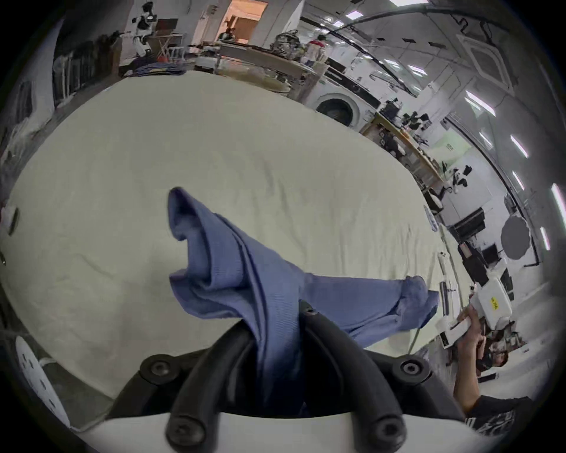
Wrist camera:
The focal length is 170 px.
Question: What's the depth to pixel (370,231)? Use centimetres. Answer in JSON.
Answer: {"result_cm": 43.2}

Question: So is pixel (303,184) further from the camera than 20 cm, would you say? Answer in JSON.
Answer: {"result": true}

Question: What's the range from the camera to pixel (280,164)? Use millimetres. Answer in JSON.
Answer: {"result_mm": 402}

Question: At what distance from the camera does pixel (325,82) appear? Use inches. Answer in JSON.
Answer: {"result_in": 38.6}

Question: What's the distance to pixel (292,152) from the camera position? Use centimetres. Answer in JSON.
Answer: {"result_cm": 45.2}

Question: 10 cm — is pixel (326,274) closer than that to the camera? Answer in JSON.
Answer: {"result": false}

